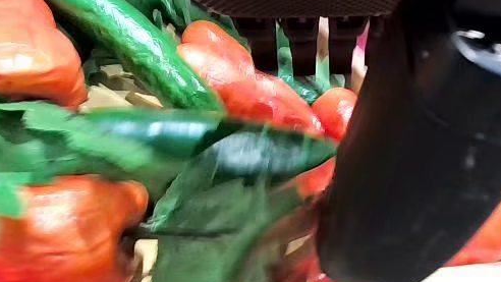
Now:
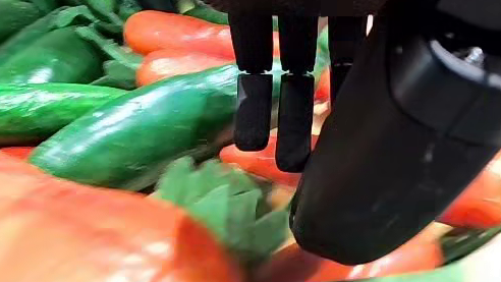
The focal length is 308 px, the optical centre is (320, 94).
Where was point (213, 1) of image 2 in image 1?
on the gripper
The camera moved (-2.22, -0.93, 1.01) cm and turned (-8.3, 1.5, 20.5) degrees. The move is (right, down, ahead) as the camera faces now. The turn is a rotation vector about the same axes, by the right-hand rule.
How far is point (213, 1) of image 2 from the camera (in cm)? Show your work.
In image 1: it moves with the camera, so can't triangulate
Depth by eye ≈ 7.8 cm
